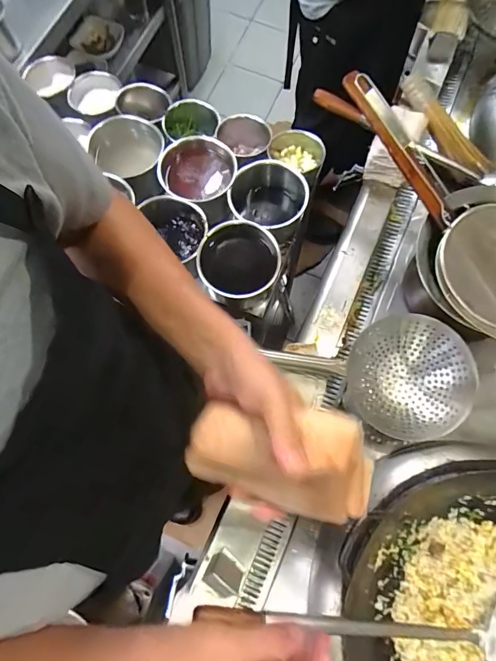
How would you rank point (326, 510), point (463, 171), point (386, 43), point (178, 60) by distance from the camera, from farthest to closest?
point (178, 60) > point (386, 43) > point (463, 171) > point (326, 510)

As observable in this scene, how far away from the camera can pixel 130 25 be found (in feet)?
4.321

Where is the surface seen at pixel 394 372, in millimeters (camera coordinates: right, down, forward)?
(294, 85, 799)

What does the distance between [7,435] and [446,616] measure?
658 mm

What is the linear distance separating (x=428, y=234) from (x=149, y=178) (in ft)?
1.860

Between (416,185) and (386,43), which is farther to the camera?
(386,43)

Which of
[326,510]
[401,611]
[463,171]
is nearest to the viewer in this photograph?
[326,510]

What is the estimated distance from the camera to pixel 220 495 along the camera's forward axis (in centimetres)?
134.9

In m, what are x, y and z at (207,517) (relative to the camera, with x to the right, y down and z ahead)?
(-0.137, 0.629, 1.346)

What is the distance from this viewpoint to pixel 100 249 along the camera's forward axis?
38.3cm

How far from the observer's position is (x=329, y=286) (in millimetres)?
842

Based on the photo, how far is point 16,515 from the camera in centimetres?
25.2

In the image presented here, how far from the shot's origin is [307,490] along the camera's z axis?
29.8 cm

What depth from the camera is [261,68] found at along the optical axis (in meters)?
1.951

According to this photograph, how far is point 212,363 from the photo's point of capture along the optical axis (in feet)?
1.207

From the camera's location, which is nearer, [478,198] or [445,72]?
[478,198]

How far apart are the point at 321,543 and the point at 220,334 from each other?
55.0cm

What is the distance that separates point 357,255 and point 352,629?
25.46 inches

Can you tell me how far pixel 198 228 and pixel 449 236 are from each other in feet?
1.560

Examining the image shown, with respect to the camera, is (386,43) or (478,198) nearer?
(478,198)

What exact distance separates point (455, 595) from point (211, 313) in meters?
0.569

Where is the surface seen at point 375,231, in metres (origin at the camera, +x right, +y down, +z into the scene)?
(0.279, -0.217, 0.875)

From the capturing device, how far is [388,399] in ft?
2.586
